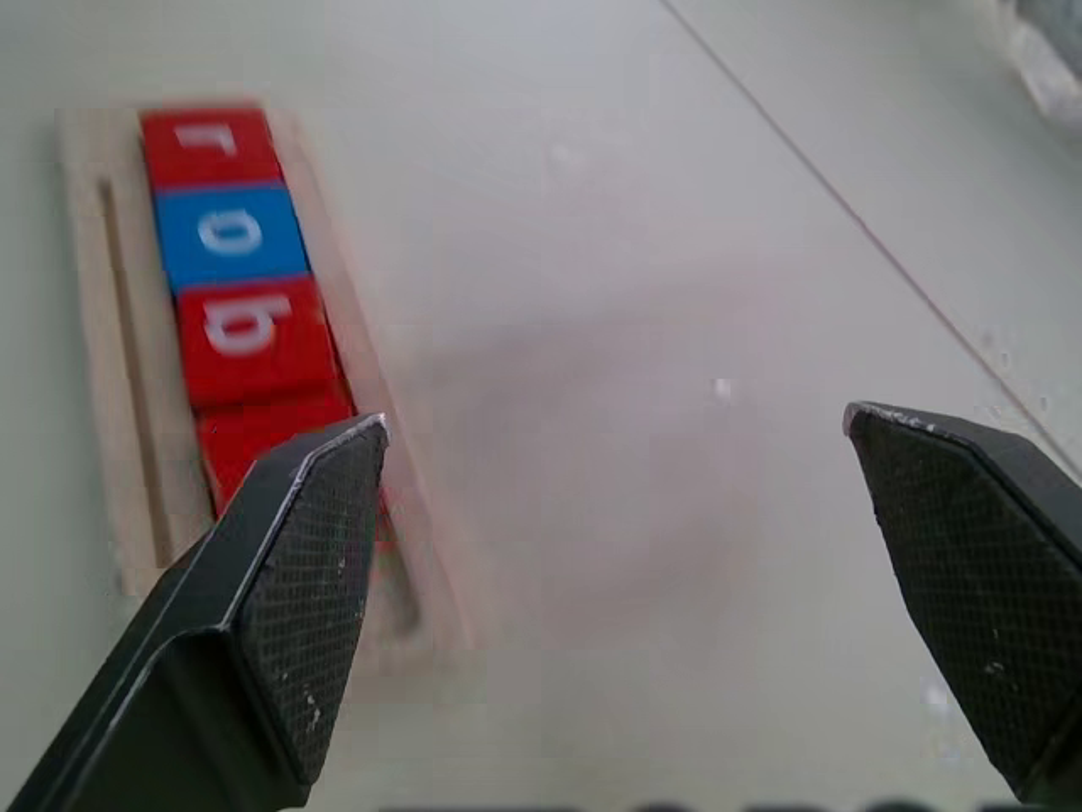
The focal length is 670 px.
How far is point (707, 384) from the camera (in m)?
0.18
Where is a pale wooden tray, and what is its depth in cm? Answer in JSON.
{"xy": [156, 489], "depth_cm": 13.3}
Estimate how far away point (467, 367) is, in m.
0.17
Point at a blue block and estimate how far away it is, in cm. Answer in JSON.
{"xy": [224, 235], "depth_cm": 16.4}
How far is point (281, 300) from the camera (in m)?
0.16
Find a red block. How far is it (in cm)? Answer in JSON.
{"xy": [254, 339], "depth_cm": 15.0}
